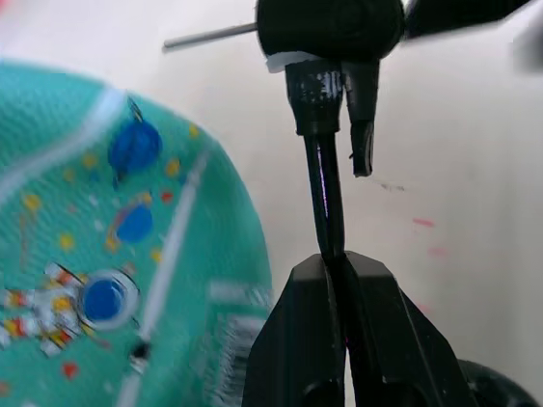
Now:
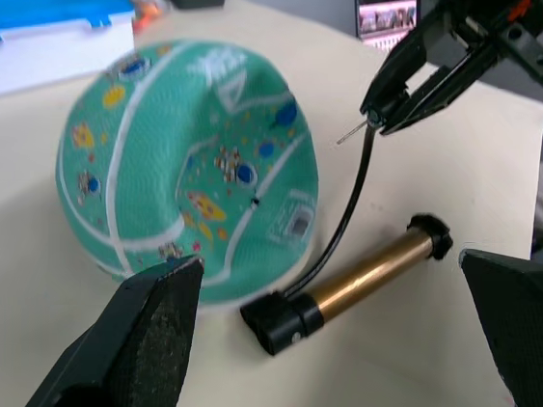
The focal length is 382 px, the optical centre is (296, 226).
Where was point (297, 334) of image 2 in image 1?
out of view
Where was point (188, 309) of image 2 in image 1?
on the gripper
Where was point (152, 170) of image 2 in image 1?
out of view
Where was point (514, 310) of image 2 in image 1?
on the gripper
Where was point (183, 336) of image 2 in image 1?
on the gripper
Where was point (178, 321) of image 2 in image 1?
on the gripper
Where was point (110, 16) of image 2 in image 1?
out of view
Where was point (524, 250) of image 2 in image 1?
out of view
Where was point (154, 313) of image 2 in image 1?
on the gripper
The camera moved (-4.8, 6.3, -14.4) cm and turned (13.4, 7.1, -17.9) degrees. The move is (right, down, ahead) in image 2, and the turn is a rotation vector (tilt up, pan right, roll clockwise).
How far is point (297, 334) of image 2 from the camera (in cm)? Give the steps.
In image 1: out of view, so can't triangulate
Depth by eye ≈ 26.1 cm
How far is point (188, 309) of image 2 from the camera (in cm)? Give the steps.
In image 1: it moves with the camera, so can't triangulate
Depth by eye ≈ 8.7 cm
